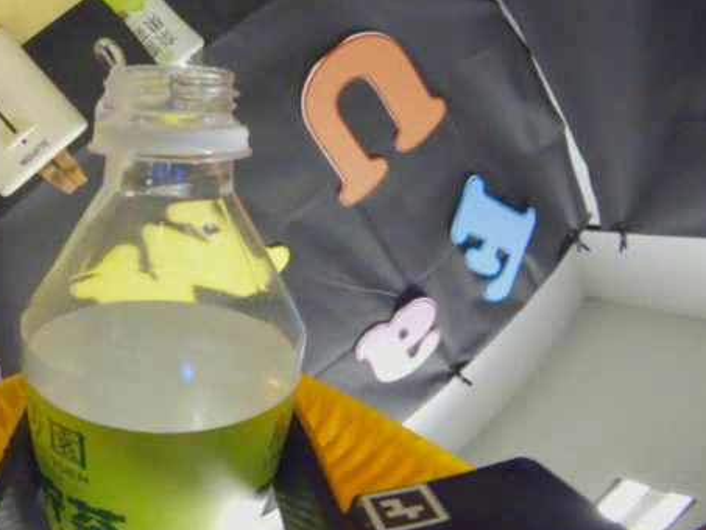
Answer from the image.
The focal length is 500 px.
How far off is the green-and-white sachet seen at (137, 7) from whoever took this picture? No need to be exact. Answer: Approx. 43 centimetres
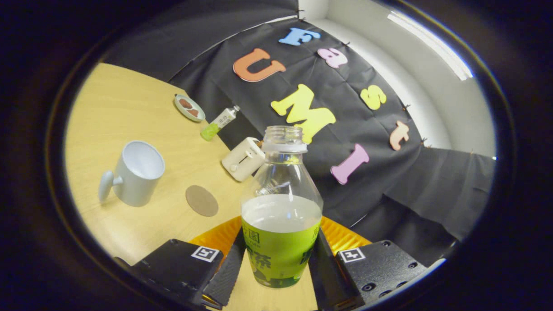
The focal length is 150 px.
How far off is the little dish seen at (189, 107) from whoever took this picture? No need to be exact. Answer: Approx. 60 centimetres
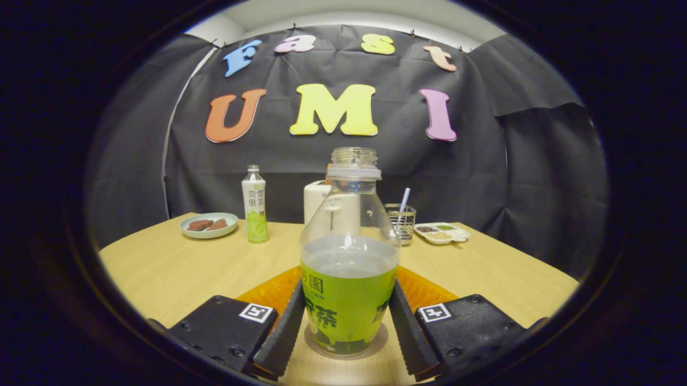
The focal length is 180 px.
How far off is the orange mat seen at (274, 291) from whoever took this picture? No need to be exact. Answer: Approx. 9 centimetres
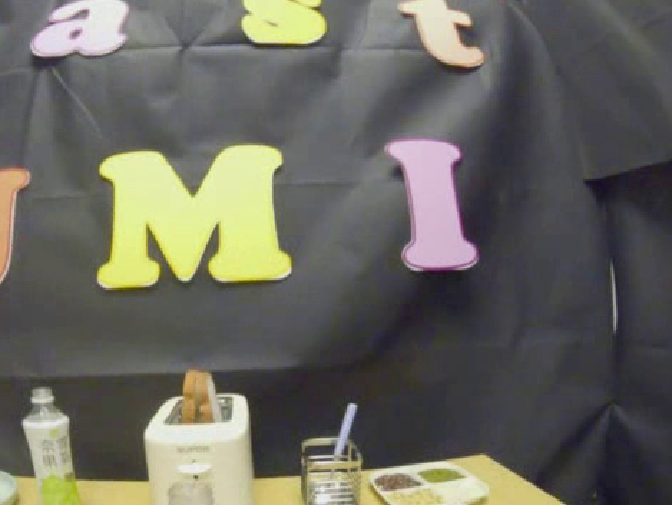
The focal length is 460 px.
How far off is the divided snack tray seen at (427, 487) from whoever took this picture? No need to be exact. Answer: Approx. 57 centimetres
